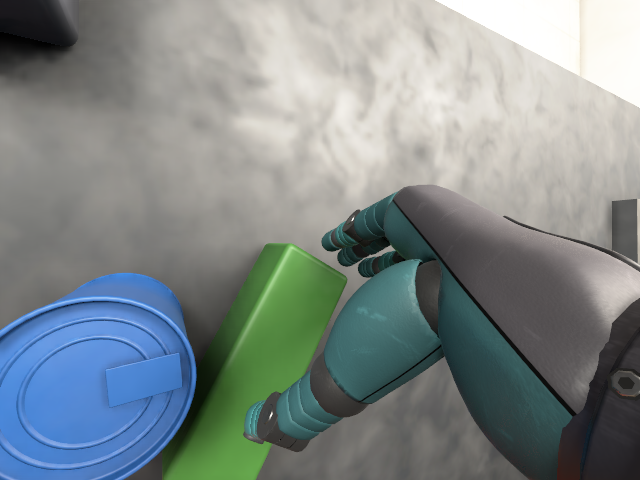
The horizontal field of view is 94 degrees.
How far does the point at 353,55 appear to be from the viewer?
10.26 inches

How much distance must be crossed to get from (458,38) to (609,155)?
0.376 metres

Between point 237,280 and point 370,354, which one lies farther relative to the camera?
point 237,280

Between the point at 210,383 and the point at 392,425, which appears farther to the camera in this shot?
the point at 392,425

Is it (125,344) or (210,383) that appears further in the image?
(210,383)

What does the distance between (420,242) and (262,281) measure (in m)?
0.114

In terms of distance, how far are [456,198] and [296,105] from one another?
174 millimetres

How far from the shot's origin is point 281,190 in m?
0.229

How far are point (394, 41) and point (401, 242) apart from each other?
0.855 feet

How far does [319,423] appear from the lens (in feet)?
0.340

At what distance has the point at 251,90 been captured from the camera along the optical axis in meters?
0.219

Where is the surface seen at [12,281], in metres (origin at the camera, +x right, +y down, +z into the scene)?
(-0.164, 0.022, 0.159)

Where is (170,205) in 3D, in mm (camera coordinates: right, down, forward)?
(-97, -22, 194)

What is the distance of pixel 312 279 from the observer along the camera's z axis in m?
0.185

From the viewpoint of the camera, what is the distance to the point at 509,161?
365 millimetres

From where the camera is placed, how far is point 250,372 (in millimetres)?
167

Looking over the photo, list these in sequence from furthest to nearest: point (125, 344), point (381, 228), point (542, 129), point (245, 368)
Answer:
point (542, 129) → point (245, 368) → point (381, 228) → point (125, 344)

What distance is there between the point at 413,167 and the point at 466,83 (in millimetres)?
128

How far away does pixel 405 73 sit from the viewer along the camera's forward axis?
0.288 m

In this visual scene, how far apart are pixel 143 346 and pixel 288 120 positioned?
0.184 metres

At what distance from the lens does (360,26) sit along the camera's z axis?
0.264 meters

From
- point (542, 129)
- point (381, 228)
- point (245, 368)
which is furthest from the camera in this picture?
point (542, 129)

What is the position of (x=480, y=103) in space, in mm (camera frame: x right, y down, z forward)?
(182, -155, 340)
